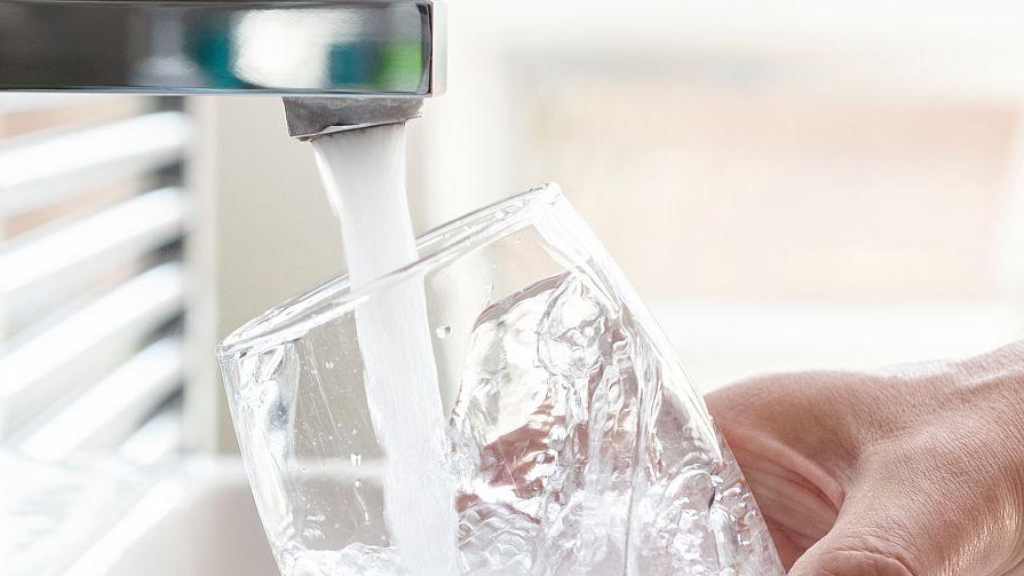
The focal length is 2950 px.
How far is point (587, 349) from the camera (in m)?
0.451
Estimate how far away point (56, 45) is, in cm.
46.3
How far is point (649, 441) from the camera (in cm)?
45.2
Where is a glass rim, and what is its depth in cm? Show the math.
Pixel: (417, 268)
Opposite edges: (220, 353), (563, 188)
Apparent span = √((563 − 220)² + (353 − 188)²) = 381 px
True span ≈ 5.6 cm
Distance = focal length × true span / apparent span = 2950 × 5.6 / 381 = 43.4 cm
